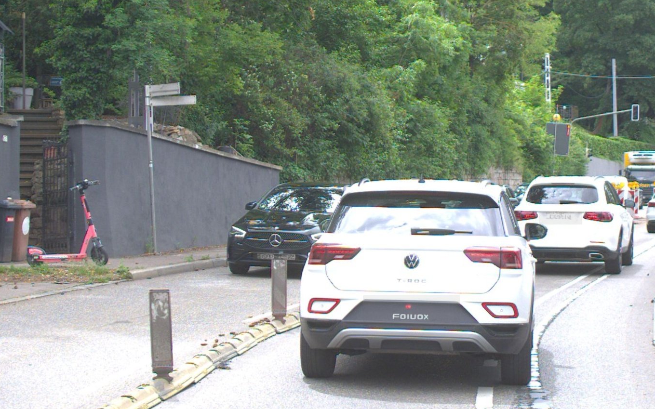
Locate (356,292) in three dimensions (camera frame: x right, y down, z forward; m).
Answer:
(0.21, 0.62, 11.74)

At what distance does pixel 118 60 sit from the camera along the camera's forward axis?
28.7 metres

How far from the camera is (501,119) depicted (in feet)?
211

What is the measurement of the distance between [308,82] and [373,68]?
358 cm

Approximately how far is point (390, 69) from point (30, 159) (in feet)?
66.4

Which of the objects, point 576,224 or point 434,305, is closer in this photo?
point 434,305

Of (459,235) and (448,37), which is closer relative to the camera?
(459,235)

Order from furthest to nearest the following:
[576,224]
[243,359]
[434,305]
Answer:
1. [576,224]
2. [243,359]
3. [434,305]

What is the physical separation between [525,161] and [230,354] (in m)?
58.9

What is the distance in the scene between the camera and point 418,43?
166ft

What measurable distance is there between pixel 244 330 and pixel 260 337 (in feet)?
4.93

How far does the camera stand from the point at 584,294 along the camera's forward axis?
2326cm

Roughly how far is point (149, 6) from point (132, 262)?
5343 millimetres

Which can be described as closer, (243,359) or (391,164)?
(243,359)

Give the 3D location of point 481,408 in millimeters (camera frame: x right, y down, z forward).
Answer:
(1070, 1412, 11490)

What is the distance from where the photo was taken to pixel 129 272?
76.5ft

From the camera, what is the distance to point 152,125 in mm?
30621

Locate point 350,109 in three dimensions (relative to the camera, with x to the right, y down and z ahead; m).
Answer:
(0.56, -2.29, 39.87)

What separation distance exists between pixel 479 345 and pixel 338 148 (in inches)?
1157

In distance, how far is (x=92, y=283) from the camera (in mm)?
22207

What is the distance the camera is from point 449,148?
53.3 m

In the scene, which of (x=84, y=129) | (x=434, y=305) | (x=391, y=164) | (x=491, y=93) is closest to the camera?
(x=434, y=305)

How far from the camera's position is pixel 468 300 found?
11647 mm
